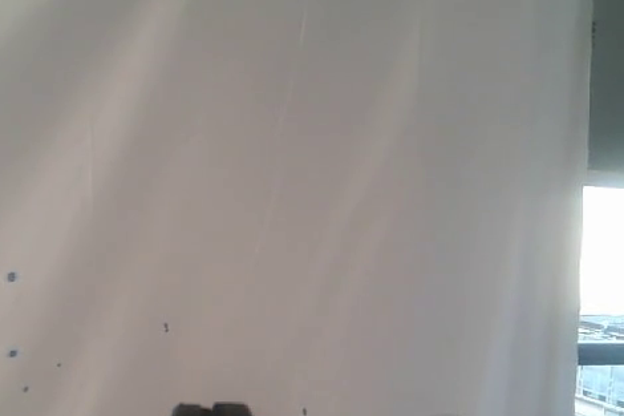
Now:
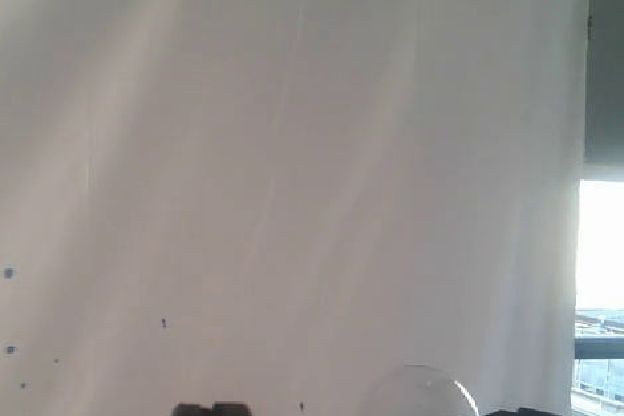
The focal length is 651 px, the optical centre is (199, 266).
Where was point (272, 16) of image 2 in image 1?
[276, 21]
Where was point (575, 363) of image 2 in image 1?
[578, 370]
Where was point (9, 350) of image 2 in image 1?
[12, 354]
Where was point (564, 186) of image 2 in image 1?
[568, 193]
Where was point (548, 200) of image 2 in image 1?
[552, 206]
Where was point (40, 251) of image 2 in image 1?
[43, 255]
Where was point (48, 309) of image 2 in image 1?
[51, 312]
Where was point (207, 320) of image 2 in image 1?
[210, 325]
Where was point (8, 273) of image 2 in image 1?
[11, 276]
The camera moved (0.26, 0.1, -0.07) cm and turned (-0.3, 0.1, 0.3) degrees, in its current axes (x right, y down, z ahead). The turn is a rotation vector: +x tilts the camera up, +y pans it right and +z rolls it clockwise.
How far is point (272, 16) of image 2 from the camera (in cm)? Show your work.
In image 1: (276, 21)
Lens distortion: small
Corrected for the turn = (276, 21) rotated by (0.3, -0.1, -0.3) degrees = (274, 17)
Shift in x = 274 - 272 = 2 px, too small to triangulate
Depth ~ 76.6 cm
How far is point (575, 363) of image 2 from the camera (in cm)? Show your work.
In image 1: (578, 370)
Lens distortion: small
Corrected for the turn = (578, 370) rotated by (0.3, -0.1, -0.3) degrees = (577, 364)
Shift in x = 577 - 575 = 2 px, too small to triangulate
Depth ~ 98.8 cm
